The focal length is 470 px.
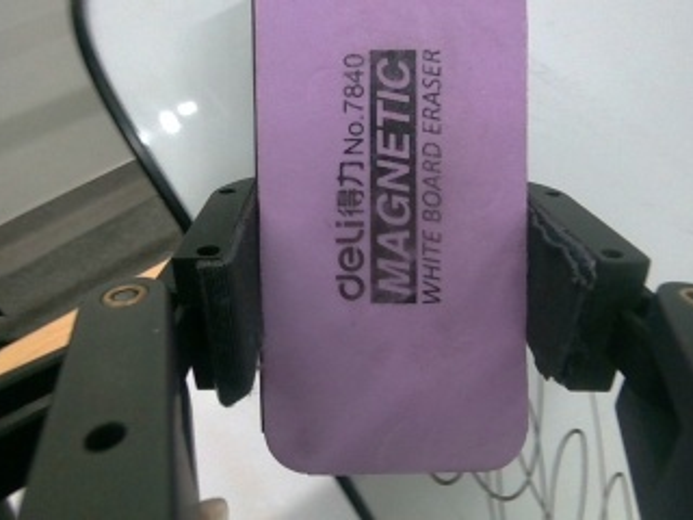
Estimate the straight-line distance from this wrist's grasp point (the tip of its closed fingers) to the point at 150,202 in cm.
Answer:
146.4

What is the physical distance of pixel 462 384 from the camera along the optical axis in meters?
0.101

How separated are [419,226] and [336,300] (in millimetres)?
23

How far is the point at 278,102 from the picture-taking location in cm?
9.9

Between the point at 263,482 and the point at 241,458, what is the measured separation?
2.0 centimetres

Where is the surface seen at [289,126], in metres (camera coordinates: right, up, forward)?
(-0.012, 0.028, 0.099)

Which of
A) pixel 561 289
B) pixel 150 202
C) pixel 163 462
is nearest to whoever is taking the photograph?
pixel 163 462

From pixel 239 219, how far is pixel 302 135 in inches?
0.90

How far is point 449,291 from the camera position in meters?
0.100

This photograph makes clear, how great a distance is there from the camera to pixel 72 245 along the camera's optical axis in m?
1.350

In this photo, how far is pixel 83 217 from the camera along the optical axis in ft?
4.654

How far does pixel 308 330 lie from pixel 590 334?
54 mm

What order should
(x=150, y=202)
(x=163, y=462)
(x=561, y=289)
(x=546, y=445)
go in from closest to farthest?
1. (x=163, y=462)
2. (x=561, y=289)
3. (x=546, y=445)
4. (x=150, y=202)

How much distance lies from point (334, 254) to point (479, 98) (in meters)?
0.045

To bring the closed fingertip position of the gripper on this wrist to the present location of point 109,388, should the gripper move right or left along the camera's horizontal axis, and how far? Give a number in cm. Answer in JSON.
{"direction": "left", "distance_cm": 3.6}

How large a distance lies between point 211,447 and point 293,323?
21.7 cm

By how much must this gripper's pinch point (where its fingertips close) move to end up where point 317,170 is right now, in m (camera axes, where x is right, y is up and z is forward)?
(-0.013, 0.014, -0.008)

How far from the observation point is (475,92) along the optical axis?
9.8cm

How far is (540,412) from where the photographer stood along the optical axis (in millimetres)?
261

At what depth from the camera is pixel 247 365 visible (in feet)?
0.283

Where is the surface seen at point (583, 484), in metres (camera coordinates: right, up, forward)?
(0.121, -0.115, 0.236)

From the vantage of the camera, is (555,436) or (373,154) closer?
(373,154)

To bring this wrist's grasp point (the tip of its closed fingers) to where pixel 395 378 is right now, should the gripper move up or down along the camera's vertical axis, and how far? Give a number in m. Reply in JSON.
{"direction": "down", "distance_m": 0.030}

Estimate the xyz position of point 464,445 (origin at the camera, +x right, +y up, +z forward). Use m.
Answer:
(0.026, -0.040, 0.101)

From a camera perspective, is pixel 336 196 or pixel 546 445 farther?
pixel 546 445

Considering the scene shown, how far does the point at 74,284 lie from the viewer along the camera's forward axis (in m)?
1.266

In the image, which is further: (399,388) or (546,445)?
(546,445)
